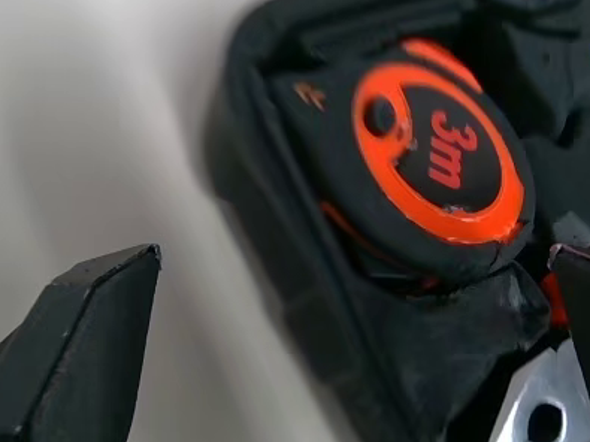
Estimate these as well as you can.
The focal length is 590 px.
From the viewpoint of this photo, the surface at [272, 372] is 126 mm away.
Relative to the camera, the surface at [332, 284] sits at a depth of 113 mm.
In camera coordinates, the surface at [121, 58] has a depth of 141 mm.
Measured from the camera, the surface at [533, 351] is 127 mm away.
The estimated distance from the surface at [332, 284] to the surface at [533, 351] is 50 mm.
The depth of the surface at [63, 157] is 128 mm.
Measured in 3D, the distance from the surface at [281, 432] to the surface at [63, 157] is 74 mm.
Measured from the camera, the surface at [281, 432] is 122 mm away.
